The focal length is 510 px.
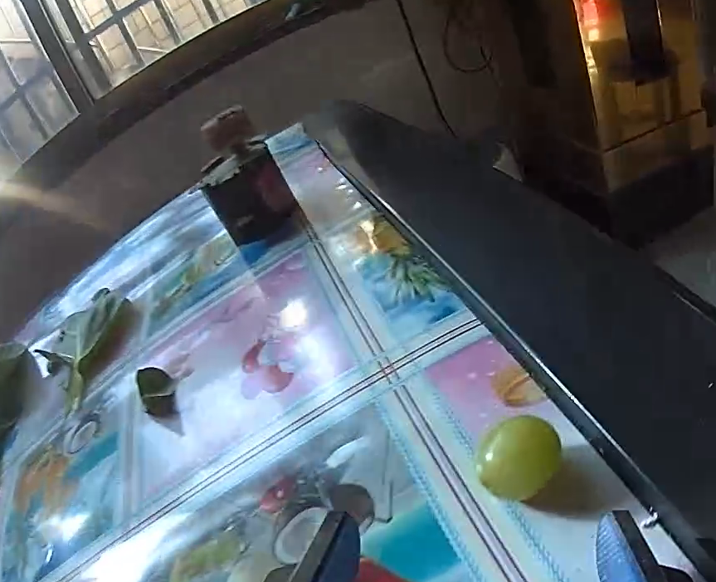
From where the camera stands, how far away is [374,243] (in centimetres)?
28.4

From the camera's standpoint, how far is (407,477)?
0.521 feet

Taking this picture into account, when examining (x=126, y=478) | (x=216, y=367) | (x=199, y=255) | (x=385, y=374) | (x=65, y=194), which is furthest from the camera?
(x=65, y=194)

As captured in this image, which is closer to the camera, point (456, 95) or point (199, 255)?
point (199, 255)

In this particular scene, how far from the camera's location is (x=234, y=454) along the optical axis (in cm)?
20.6

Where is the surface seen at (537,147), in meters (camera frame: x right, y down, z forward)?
(0.490, -0.430, 1.375)

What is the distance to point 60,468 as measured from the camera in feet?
0.895

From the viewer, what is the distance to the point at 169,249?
430mm

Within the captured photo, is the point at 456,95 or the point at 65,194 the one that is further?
the point at 456,95

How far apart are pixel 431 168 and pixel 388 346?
0.147 meters

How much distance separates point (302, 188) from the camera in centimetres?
40.4

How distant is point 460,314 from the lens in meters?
0.210

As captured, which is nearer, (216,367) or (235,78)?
(216,367)

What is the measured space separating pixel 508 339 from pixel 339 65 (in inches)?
46.02

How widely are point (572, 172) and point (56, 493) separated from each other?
1.353 meters

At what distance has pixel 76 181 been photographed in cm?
108.8

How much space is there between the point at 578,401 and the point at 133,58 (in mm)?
1439

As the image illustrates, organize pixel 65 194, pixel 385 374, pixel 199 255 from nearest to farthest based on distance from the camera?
1. pixel 385 374
2. pixel 199 255
3. pixel 65 194

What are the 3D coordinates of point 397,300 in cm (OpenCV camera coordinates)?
(1.8, 0.4, 23.5)

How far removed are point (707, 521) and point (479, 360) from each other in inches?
4.03

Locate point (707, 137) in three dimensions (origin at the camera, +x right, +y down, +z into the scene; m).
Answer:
(0.958, -0.503, 1.185)

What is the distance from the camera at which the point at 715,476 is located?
4.09 inches

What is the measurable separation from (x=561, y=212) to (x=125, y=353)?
292 millimetres
